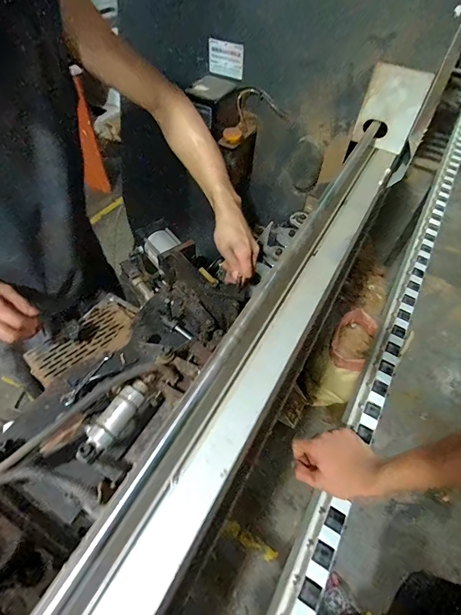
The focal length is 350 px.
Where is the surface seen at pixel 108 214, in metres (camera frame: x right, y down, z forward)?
(-0.783, -0.602, 2.233)

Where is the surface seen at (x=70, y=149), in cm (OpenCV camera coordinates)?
(-29.9, -29.6, 64.9)

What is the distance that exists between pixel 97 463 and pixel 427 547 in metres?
1.33

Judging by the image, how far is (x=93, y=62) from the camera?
1.899 ft

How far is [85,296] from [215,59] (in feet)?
1.94

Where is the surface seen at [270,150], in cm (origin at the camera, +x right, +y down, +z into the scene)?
(9.6, -37.2, 82.2)

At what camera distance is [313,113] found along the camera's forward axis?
0.71 metres

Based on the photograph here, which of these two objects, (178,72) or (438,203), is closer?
(178,72)

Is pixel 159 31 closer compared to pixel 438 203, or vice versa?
pixel 159 31

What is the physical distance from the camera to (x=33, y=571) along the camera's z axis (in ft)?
2.31

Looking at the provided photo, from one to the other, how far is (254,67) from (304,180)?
256 mm

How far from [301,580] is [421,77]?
0.82 meters

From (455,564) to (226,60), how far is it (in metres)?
1.68

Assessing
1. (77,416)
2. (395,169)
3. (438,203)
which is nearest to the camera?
(77,416)

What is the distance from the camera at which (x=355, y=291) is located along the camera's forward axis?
190.1cm

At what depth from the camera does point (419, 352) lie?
1716 mm

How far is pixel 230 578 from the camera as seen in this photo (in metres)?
1.15

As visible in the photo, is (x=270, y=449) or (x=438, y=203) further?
(x=270, y=449)

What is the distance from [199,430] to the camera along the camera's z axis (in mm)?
351

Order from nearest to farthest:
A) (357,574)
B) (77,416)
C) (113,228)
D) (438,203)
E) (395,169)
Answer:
(77,416), (395,169), (438,203), (357,574), (113,228)

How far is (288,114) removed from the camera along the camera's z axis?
0.75 metres

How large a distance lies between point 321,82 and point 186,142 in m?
0.28

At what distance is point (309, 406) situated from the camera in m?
1.48
